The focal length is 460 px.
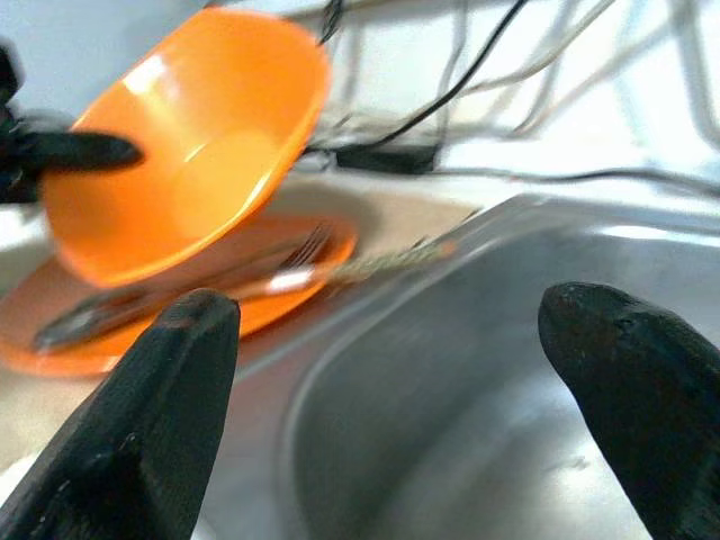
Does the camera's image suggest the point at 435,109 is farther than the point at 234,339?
Yes

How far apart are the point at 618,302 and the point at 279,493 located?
135mm

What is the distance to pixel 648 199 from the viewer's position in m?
0.392

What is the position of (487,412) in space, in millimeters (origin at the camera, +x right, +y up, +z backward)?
(114, -127, -380)

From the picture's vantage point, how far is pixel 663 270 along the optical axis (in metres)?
0.343

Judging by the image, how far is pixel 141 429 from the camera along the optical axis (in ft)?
0.193

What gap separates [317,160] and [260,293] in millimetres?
414

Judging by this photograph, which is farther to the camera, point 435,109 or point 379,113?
point 379,113

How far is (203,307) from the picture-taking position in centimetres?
8.4

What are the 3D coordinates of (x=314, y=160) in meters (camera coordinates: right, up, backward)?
(-0.057, 0.148, -0.651)

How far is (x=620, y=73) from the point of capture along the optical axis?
1.363 feet

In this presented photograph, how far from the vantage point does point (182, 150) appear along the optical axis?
1.119 feet

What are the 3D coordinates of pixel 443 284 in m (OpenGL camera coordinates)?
(0.063, -0.015, -0.315)

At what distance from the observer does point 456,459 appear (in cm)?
34.9

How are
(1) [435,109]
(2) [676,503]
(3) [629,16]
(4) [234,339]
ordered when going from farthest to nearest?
(1) [435,109] → (3) [629,16] → (4) [234,339] → (2) [676,503]

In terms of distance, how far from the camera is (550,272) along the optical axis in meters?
0.373

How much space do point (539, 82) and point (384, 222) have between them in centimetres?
23.4

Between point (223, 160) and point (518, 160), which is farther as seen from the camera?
point (518, 160)

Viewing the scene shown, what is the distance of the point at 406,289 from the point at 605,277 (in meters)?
0.188

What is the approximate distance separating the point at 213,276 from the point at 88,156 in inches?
4.78

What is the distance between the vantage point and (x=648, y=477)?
0.230ft

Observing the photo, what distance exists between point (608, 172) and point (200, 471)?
474 mm

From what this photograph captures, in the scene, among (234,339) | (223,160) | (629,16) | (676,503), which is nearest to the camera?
(676,503)
